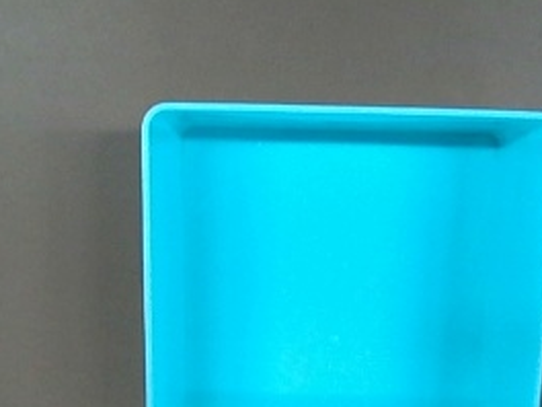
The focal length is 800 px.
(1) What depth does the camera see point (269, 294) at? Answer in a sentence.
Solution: The range from the camera to point (269, 294) is 54.9 cm.
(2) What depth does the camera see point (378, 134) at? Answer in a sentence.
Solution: The range from the camera to point (378, 134) is 53.7 cm.
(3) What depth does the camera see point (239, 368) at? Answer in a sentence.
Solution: The range from the camera to point (239, 368) is 55.1 cm.
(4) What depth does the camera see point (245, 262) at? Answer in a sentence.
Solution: The range from the camera to point (245, 262) is 54.8 cm.
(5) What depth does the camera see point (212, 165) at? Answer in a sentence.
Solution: The range from the camera to point (212, 165) is 54.5 cm.
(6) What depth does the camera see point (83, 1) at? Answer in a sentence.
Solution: The range from the camera to point (83, 1) is 54.5 cm.
